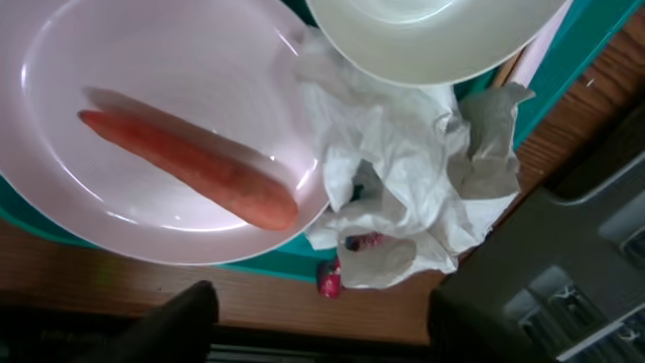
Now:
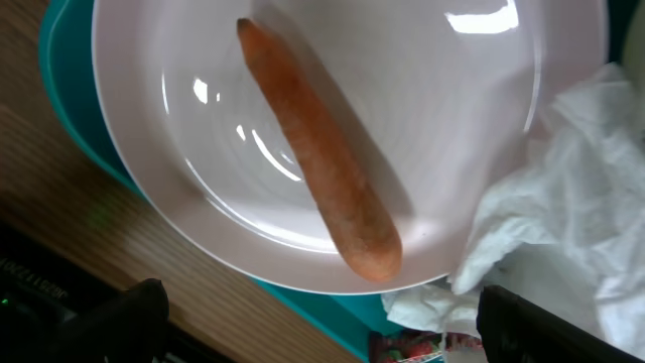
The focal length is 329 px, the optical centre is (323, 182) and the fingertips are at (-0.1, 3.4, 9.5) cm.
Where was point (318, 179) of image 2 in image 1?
[193, 182]
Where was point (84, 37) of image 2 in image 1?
out of view
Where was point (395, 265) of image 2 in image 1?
[288, 213]
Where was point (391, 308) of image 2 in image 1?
[310, 240]
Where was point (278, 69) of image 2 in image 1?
[121, 130]
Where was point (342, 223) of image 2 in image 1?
[230, 202]
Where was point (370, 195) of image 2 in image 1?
[237, 175]
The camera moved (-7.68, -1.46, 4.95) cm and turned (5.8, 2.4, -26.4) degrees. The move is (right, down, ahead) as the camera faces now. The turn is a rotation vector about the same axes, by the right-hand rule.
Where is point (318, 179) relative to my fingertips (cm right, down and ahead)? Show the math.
Match in image 1: (193, 182)
Lens distortion: small
Corrected for the turn = (193, 182) rotated by (-5.8, -2.4, 26.4) degrees = (184, 153)
Shift in x = 184 - 318 = -134 px
Pixels from centre = 184 - 323 = -139 px
Depth = (focal length × move right - pixels from centre × move ahead) / shift = (329 × (-7.68) - (-139) × 4.95) / (-134) = (-2526.72 - (-688.05)) / (-134) = -1838.67 / (-134) = 13.7 cm
Right of the camera = (x - centre x) × depth / focal length = (318 - 323) × 13.7 / 329 = -0.2 cm
Down from the camera = (y - centre y) × depth / focal length = (179 - 182) × 13.7 / 329 = -0.1 cm
Offset = (right, down, depth) - fingertips = (-0.2, -0.1, 13.7) - (-0.1, 3.4, 9.5) = (-0.1, -3.5, 4.2) cm
Would the fingertips close on that exact spot? no
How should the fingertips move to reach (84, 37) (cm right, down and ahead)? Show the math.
Match in image 1: out of view, so can't triangulate
Estimated depth ≈ 13.0 cm
Right of the camera ≈ -9.6 cm
Down from the camera ≈ -5.8 cm
Offset = (right, down, depth) - fingertips = (-9.6, -5.8, 13.0) - (-0.1, 3.4, 9.5) = (-9.5, -9.2, 3.5) cm
Would the fingertips close on that exact spot? no
